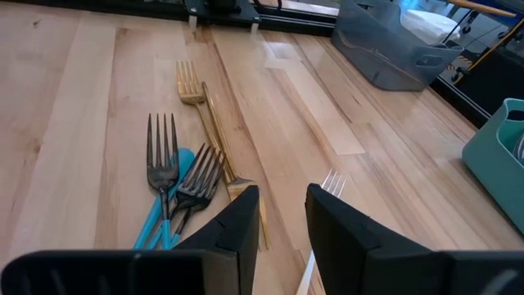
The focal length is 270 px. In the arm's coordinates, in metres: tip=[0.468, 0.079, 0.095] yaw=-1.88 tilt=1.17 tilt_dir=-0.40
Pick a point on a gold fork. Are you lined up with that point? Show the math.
Gold fork: at (190, 97)
Where the gripper would land if lowered straight down: (243, 284)
Offset right in the picture ≈ -0.072 m
Offset up in the picture ≈ 0.186 m
Picture right, in the arm's axes = (cos(yaw), sin(yaw)) = (cos(-1.88), sin(-1.88)) = (-0.304, -0.953)
Picture up, in the arm's axes = (-sin(yaw), cos(yaw)) = (0.953, -0.304)
Move = offset right · picture right + offset up · picture up = -0.072 · (-0.304, -0.953) + 0.186 · (0.953, -0.304) = (0.199, 0.012) m
Target = tip + move = (0.468, 0.079) + (0.199, 0.012) = (0.667, 0.091) m
Distance to move = √(0.199² + 0.012²) = 0.199 m
Lined up (within 0.02 m)? 0.199 ≥ 0.02, so no
